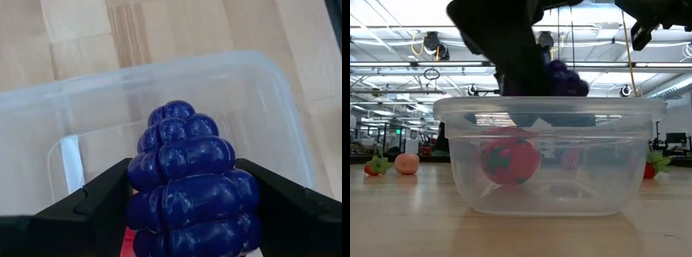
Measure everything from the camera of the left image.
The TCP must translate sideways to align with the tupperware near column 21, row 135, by 0.111 meters to the left.
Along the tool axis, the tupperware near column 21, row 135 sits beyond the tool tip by 0.051 meters.
